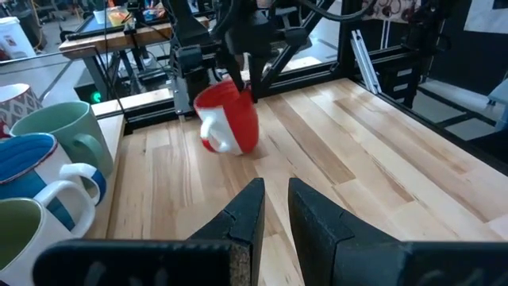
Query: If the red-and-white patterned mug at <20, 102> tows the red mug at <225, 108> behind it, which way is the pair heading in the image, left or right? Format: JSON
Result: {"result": "left"}
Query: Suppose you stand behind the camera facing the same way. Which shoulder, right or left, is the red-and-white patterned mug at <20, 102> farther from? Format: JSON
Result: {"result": "right"}
